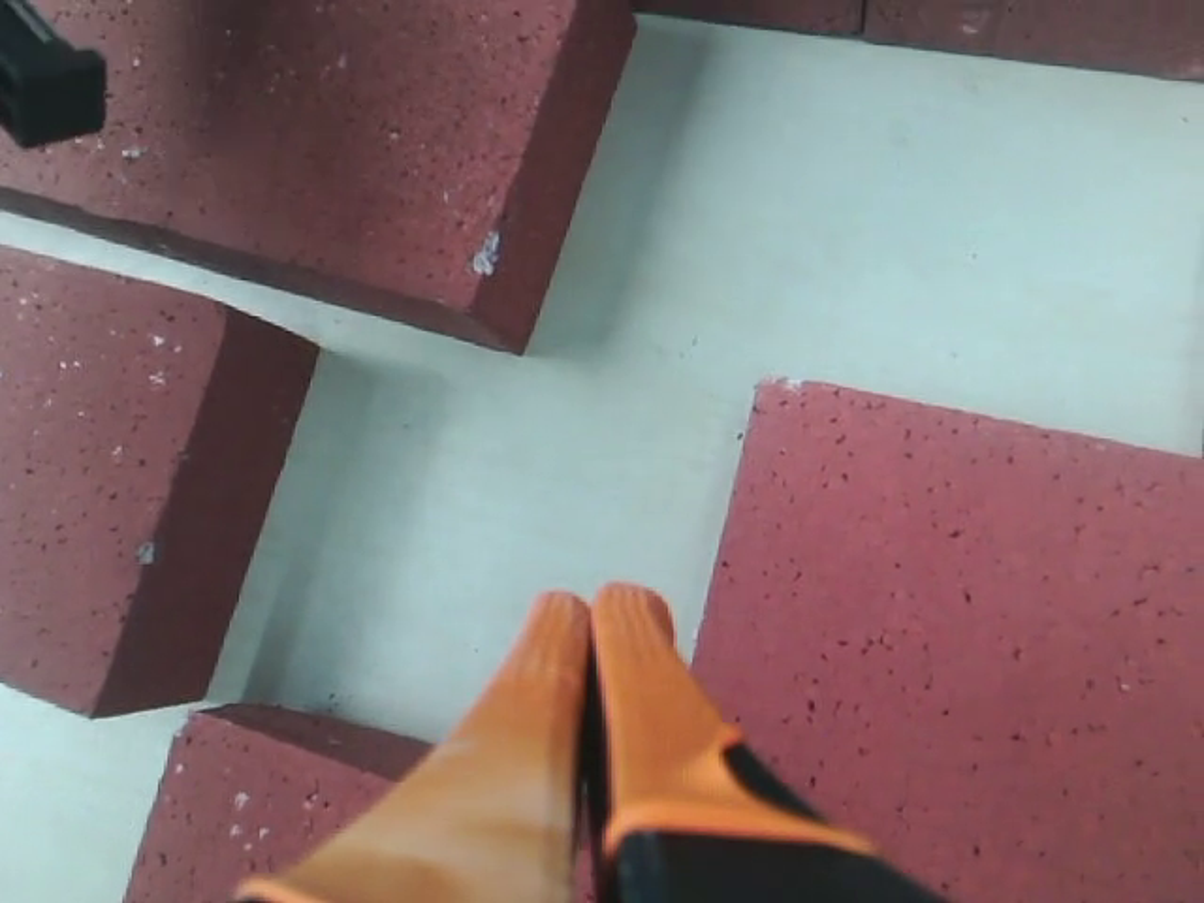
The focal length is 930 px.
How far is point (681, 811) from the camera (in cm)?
7.0
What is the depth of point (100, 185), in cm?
28.8
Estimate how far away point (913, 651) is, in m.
0.208
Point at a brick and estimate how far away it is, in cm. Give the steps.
Location: (153, 403)
Edge pixels: (48, 699), (163, 287)
Size in the image = sqrt((163 - 48)^2 + (699 - 287)^2) = 428 px
Actual size: about 11.9 cm
Depth = focal length * actual size / size in the image = 930 * 11.9 / 428 = 25.9 cm
